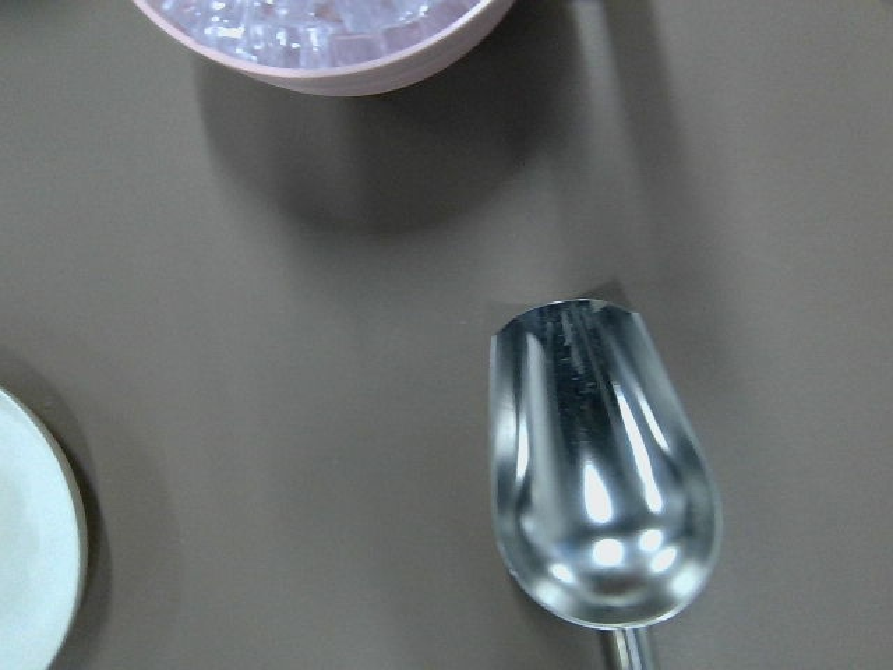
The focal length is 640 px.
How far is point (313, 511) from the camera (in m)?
0.344
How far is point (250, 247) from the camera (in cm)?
35.0
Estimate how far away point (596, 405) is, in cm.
29.4
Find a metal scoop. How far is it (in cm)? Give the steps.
Location: (606, 501)
Edge pixels: (493, 488), (711, 481)
Size in pixels = √((711 - 493)² + (488 - 481)²) = 218 px
Real size ≈ 9.9 cm
Depth = focal length × real size / size in pixels = 640 × 9.9 / 218 = 29.1 cm
